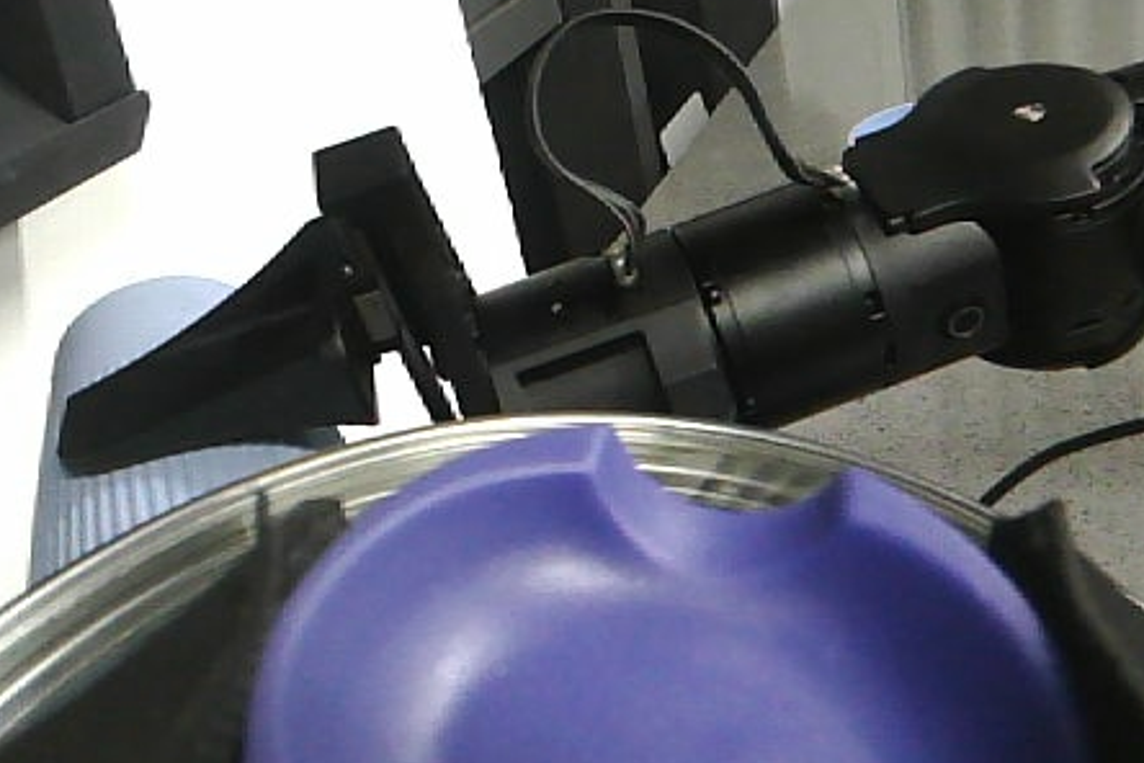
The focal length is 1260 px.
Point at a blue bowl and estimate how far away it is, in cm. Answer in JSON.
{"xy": [557, 686], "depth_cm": 8.6}
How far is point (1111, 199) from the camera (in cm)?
30.8
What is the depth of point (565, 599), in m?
0.09
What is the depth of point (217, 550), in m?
0.17
